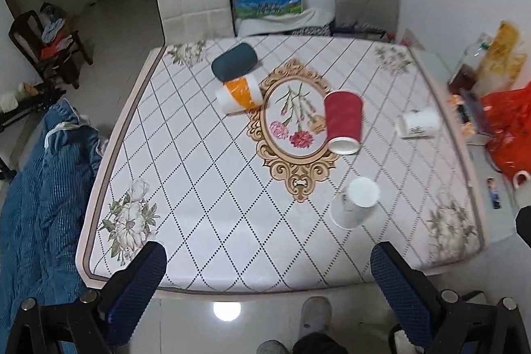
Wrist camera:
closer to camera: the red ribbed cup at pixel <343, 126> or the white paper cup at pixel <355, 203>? The white paper cup
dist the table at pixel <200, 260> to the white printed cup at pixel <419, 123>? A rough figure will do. 53 centimetres
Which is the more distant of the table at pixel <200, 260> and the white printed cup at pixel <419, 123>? The white printed cup
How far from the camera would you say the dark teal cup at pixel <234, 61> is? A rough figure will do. 58 centimetres
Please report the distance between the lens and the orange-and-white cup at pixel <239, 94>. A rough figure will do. 50 centimetres
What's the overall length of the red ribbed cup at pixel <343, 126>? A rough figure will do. 13 centimetres
